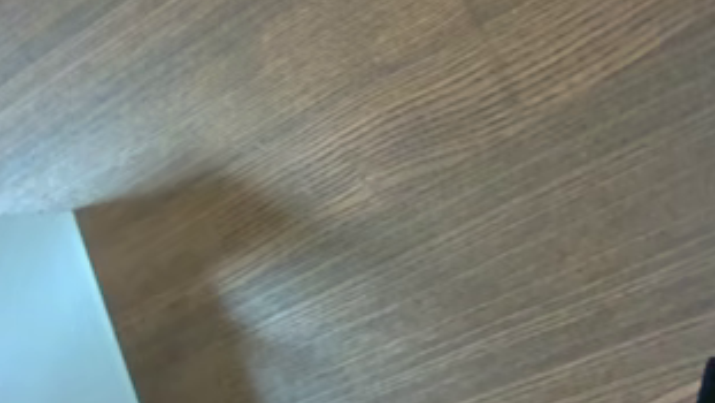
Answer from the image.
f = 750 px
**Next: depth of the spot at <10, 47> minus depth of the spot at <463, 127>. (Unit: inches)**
~3 in.

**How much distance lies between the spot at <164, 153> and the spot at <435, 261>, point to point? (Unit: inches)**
~6 in.

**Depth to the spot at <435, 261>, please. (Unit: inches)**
~13 in.

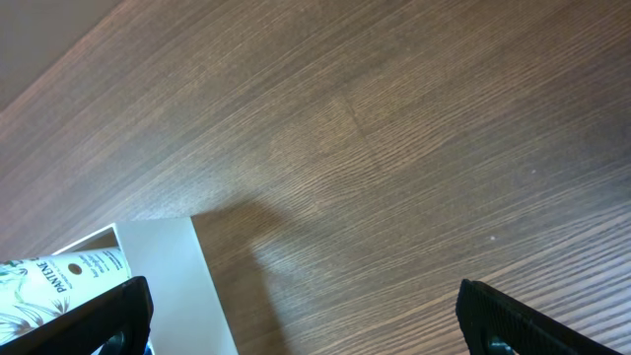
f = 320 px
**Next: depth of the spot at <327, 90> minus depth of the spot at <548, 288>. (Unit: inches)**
~3 in.

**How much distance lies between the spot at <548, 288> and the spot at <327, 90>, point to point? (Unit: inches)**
~11 in.

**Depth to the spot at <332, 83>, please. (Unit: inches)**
~13 in.

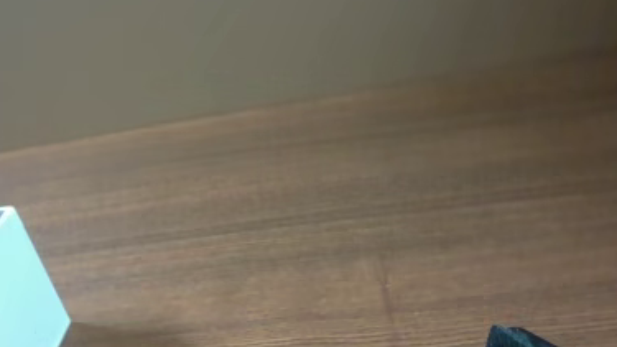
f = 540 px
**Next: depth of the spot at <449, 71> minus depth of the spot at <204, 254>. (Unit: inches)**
~8 in.

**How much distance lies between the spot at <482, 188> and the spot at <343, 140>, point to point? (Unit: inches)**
~6 in.

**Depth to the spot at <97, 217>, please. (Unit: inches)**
~19 in.

